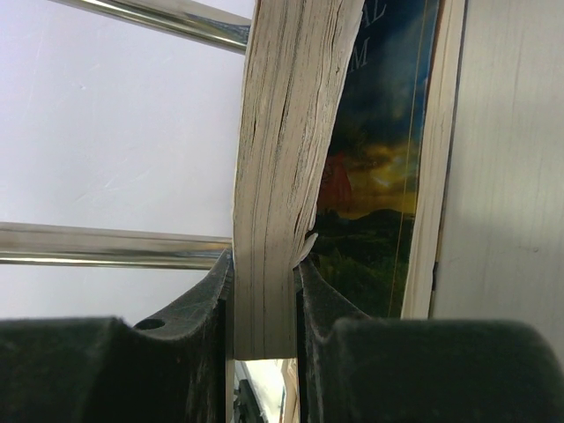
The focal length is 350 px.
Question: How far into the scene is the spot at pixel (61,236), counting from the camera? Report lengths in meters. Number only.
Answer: 0.209

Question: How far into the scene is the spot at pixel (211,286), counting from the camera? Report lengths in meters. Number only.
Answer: 0.103

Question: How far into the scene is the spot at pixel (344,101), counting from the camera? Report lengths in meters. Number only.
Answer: 0.177

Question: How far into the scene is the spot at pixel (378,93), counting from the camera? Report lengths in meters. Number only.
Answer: 0.149

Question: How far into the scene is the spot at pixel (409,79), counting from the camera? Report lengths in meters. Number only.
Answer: 0.131

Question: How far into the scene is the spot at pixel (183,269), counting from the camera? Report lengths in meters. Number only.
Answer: 0.243

